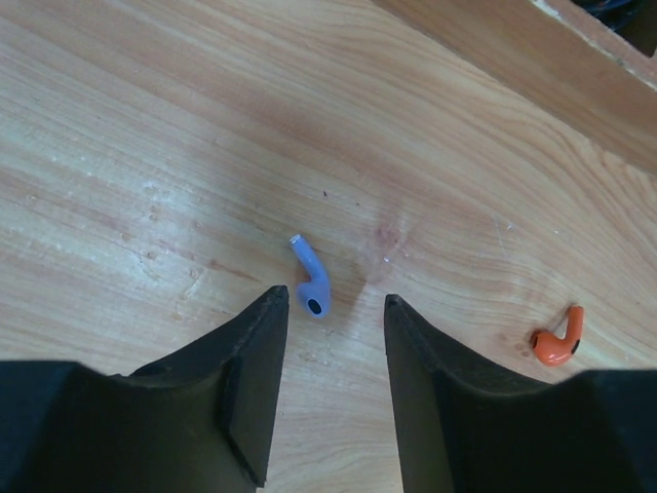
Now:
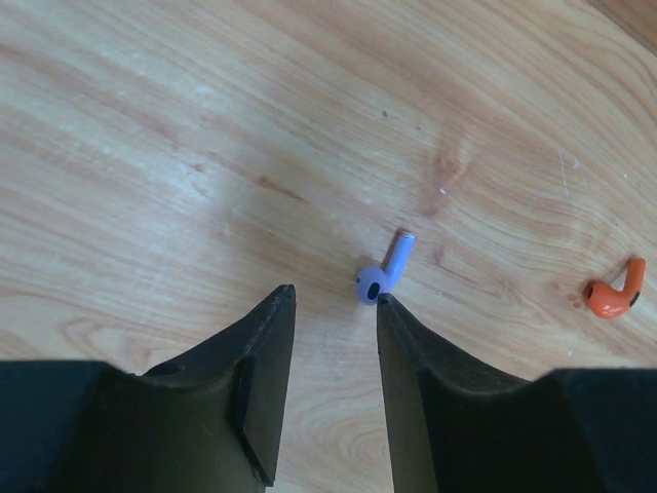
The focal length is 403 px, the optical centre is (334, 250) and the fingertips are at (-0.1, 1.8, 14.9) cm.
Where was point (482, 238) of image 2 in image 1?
[428, 300]
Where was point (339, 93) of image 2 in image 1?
[280, 179]
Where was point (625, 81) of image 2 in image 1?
[545, 149]
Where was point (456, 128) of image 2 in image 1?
[393, 202]
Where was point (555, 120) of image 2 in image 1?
[486, 188]
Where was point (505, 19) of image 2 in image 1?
[430, 102]
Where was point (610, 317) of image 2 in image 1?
[556, 364]
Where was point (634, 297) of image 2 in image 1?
[575, 345]
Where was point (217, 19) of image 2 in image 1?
[160, 121]
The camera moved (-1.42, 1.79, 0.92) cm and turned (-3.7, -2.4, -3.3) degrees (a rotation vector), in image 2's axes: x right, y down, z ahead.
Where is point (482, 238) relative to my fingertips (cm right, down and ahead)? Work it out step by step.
In image 1: (428, 300)
Lens distortion: small
Corrected for the turn = (428, 300) rotated by (3.7, 2.4, 3.3) degrees = (443, 280)
Disparity in y = 280 − 238 = 42 px
Pixels from centre = 280 − 250 = 30 px
Depth = (focal length × move down − pixels from centre × move ahead) ÷ disparity = (403 × 1.79 − 30 × 0.92) ÷ 42 = (721.37 − 27.6) ÷ 42 = 693.77 ÷ 42 = 16.5 cm
Right of the camera = (x − centre x) × depth ÷ focal length = (482 − 334) × 16.5 ÷ 403 = 6.1 cm
Down from the camera = (y − centre y) × depth ÷ focal length = (238 − 250) × 16.5 ÷ 403 = -0.5 cm
Offset = (right, down, depth) − fingertips = (6.1, -0.5, 16.5) − (-0.1, 1.8, 14.9) = (6.2, -2.3, 1.6) cm
Would the fingertips close on that exact spot? no
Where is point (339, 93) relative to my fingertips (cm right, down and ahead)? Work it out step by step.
In image 1: (280, 179)
Lens distortion: small
Corrected for the turn = (280, 179) rotated by (3.7, 2.4, 3.3) degrees = (301, 150)
Disparity in y = 150 − 93 = 57 px
Pixels from centre = 150 − 250 = -100 px
Depth = (focal length × move down − pixels from centre × move ahead) ÷ disparity = (403 × 1.79 − (-100) × 0.92) ÷ 57 = (721.37 − (-92)) ÷ 57 = 813.37 ÷ 57 = 14.3 cm
Right of the camera = (x − centre x) × depth ÷ focal length = (339 − 334) × 14.3 ÷ 403 = 0.2 cm
Down from the camera = (y − centre y) × depth ÷ focal length = (93 − 250) × 14.3 ÷ 403 = -5.6 cm
Offset = (right, down, depth) − fingertips = (0.2, -5.6, 14.3) − (-0.1, 1.8, 14.9) = (0.3, -7.4, -0.6) cm
Would the fingertips close on that exact spot? no
